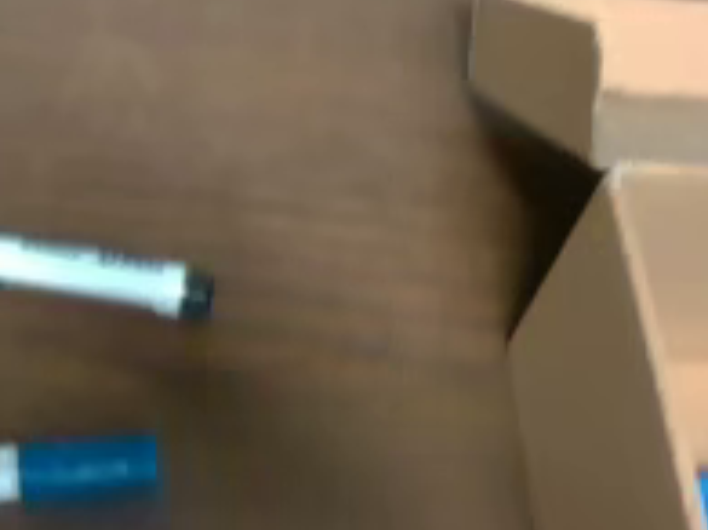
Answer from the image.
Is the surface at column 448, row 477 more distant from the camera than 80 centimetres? No.
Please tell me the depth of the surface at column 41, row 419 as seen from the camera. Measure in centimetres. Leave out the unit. 35.2
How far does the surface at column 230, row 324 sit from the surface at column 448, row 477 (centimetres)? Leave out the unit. 8.4
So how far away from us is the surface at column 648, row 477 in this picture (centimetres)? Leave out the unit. 27.8
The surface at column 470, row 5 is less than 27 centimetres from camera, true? No.
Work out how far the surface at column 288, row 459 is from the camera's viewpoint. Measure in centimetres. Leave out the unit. 36.0
